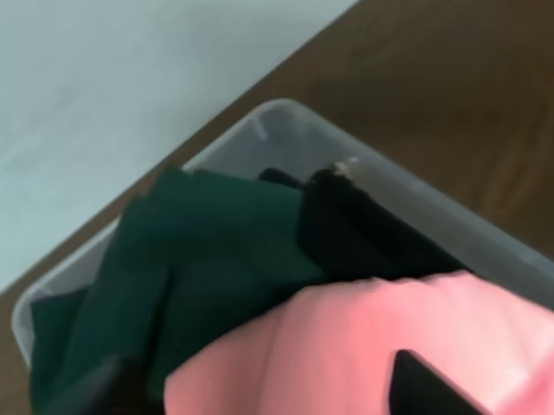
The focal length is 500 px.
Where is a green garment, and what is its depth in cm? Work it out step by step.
Position in the image: (206, 263)
Opposite edges: (32, 380), (293, 189)
Size in the image = sqrt((293 - 32)^2 + (380 - 189)^2) = 323 px
Actual size ≈ 19.9 cm
Depth = focal length * actual size / size in the image = 500 * 19.9 / 323 = 30.8 cm
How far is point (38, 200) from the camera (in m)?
0.545
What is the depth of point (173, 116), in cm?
59.9
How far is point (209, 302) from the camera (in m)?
0.282
